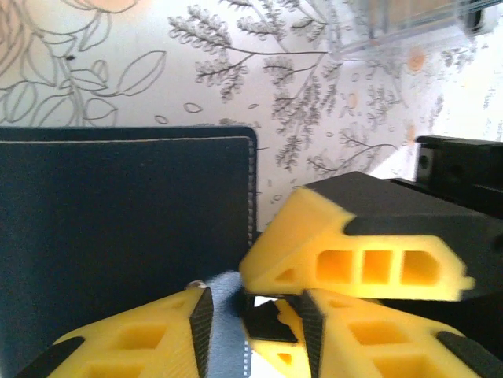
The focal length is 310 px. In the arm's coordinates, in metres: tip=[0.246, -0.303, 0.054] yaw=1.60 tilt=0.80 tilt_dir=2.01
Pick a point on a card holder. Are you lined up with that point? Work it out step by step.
Card holder: at (119, 228)
Where the gripper would land if it went straight down: (244, 293)
Offset right in the picture ≈ -0.029 m
Offset up in the picture ≈ 0.024 m
Picture right, in the arm's axes = (cos(yaw), sin(yaw)) = (cos(1.60), sin(1.60)) = (-0.029, 1.000)
Picture up, in the arm's axes = (-sin(yaw), cos(yaw)) = (-1.000, -0.029)
Move = offset right × picture right + offset up × picture up = -0.029 × (-0.029, 1.000) + 0.024 × (-1.000, -0.029) = (-0.023, -0.030) m
New position = tip + move = (0.246, -0.303) + (-0.023, -0.030) = (0.223, -0.333) m
Length of the move = √((-0.023)² + (-0.030)²) = 0.038 m
Lined up (within 0.02 m)? 0.038 ≥ 0.02, so no
